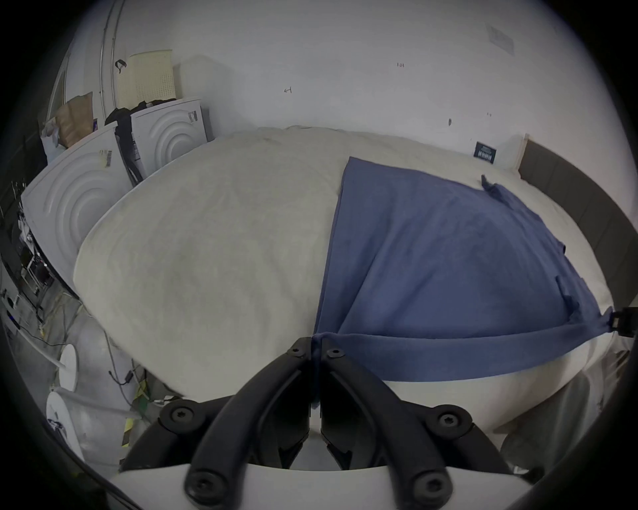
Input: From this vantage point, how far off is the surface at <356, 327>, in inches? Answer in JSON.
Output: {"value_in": 6.0}
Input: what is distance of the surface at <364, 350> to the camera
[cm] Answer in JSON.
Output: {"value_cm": 12.8}
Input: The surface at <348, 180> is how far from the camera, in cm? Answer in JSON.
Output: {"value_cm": 34.2}
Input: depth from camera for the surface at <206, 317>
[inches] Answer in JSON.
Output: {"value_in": 6.4}
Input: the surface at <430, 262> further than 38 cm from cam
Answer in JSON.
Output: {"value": false}
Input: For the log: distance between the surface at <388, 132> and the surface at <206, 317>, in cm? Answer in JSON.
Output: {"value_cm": 120.3}
